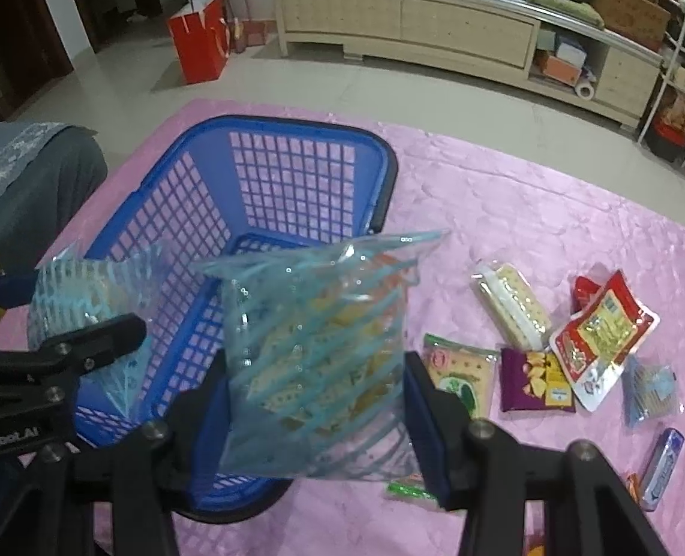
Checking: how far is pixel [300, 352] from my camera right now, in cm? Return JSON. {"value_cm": 11.3}
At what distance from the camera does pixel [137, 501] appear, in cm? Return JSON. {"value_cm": 5.1}
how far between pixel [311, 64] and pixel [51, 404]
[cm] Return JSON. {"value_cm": 168.7}
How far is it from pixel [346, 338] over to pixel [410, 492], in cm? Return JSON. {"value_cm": 18.8}
